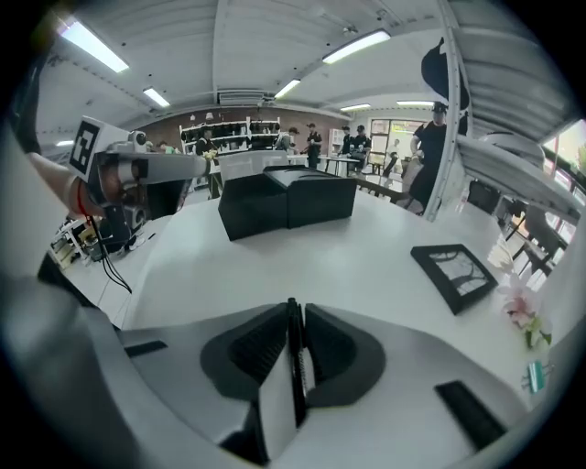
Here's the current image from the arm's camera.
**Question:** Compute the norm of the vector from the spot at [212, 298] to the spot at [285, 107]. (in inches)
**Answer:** 216.3

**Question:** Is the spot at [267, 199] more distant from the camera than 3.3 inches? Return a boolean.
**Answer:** true

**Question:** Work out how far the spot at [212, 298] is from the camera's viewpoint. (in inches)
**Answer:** 5.2

